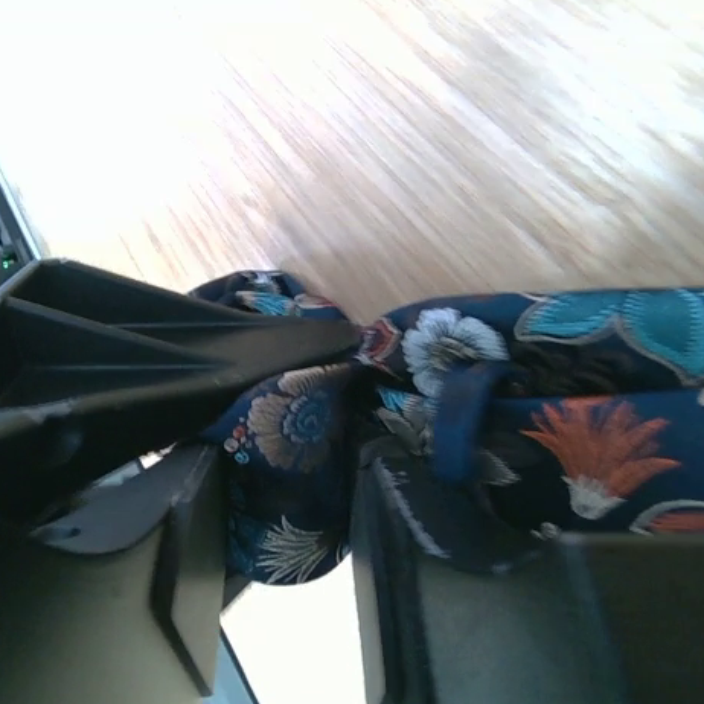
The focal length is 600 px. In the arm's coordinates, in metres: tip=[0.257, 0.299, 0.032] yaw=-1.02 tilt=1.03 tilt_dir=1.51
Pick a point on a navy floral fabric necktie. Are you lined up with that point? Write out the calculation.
Navy floral fabric necktie: at (585, 412)
Going straight down, the gripper lands at: (355, 401)
Gap right in the picture: about 0.068 m
Gap up in the picture: about 0.029 m
Picture right, in the arm's axes = (cos(yaw), sin(yaw)) = (cos(-1.02), sin(-1.02)) = (0.523, -0.852)
Picture up, in the arm's axes = (-sin(yaw), cos(yaw)) = (0.852, 0.523)
Move = gap right * picture right + gap up * picture up = 0.068 * (0.523, -0.852) + 0.029 * (0.852, 0.523) = (0.060, -0.043) m
New position = tip + move = (0.257, 0.299) + (0.060, -0.043) = (0.317, 0.256) m
Length of the move = sqrt(0.060^2 + (-0.043)^2) = 0.074 m
Lined up (within 0.02 m)? 0.074 >= 0.02, so no
